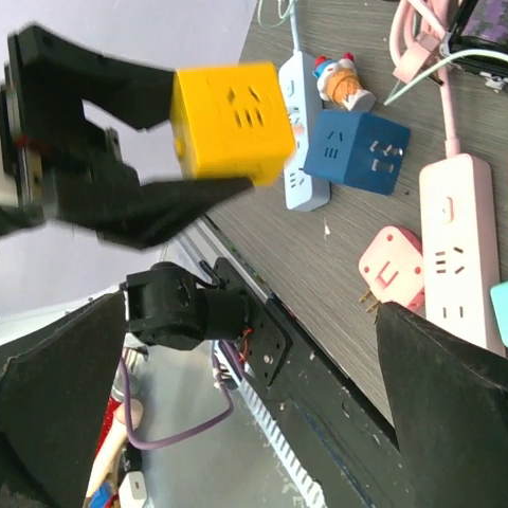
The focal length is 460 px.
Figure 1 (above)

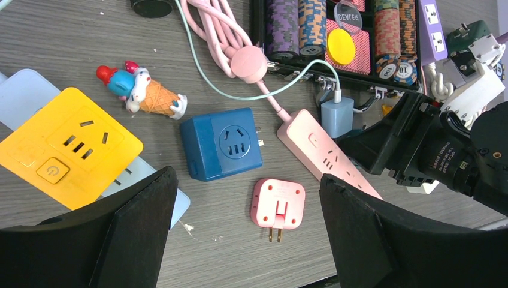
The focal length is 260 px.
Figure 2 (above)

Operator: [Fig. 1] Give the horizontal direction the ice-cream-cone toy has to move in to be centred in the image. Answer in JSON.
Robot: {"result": "left"}
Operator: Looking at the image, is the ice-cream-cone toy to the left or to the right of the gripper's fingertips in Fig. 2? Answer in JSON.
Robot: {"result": "left"}
